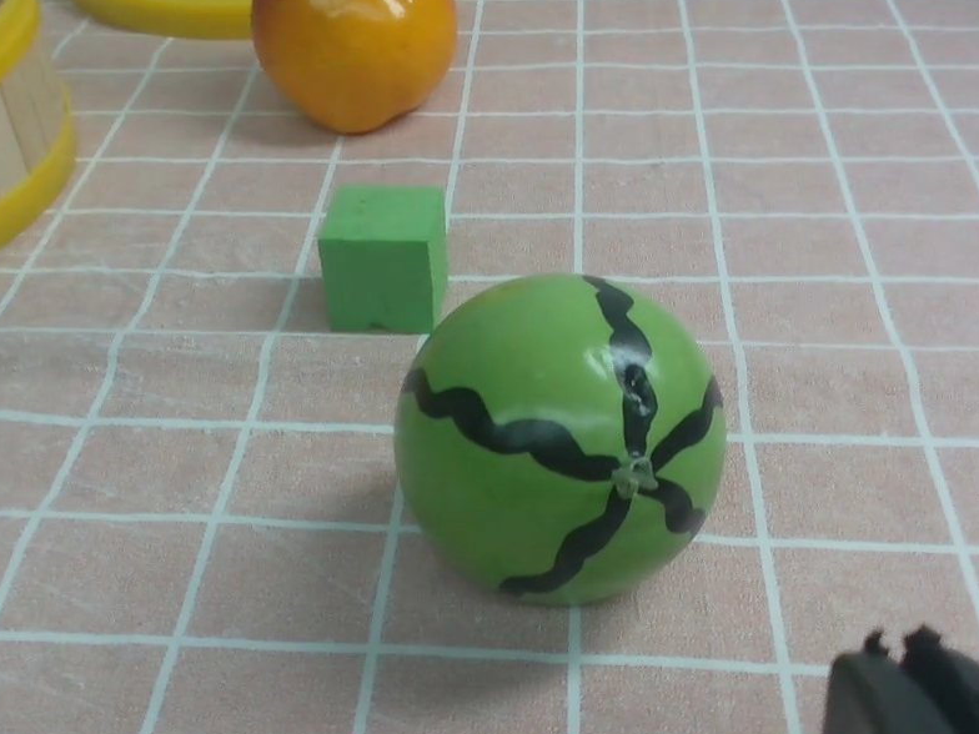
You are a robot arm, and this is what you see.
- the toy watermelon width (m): 0.07
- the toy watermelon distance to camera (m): 0.23
